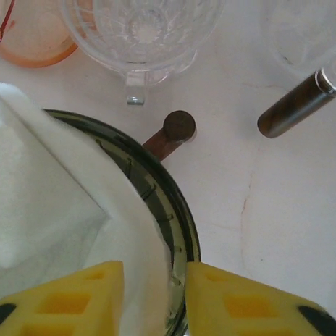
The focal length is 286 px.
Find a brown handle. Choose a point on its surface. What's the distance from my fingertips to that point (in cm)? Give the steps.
Where the fingertips would meet: at (155, 275), depth ≈ 9.4 cm
Brown handle: at (297, 108), depth ≈ 18.8 cm
Ahead = object depth − fingertip depth = 18.8 − 9.4 = 9.4 cm
Right of the fingertips ≈ 9.6 cm
Down from the fingertips ≈ -7.7 cm
Distance = √(ahead² + right² + down²) = √(9.4² + 9.6² + (-7.7)²) = 15.5 cm
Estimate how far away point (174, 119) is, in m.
0.168
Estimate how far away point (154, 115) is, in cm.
25.9
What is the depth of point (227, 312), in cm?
6.1
